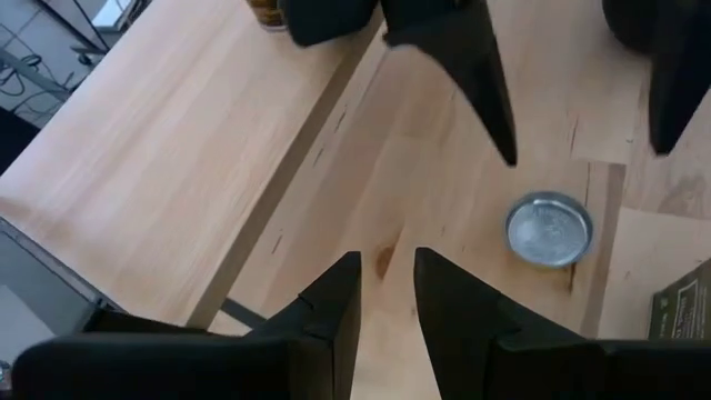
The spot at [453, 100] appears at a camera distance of 0.31 m.
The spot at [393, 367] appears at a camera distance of 0.23 m.
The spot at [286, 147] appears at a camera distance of 0.14 m.
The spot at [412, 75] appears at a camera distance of 0.34 m.
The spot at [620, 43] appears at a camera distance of 0.28 m.
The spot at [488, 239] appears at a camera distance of 0.25 m.
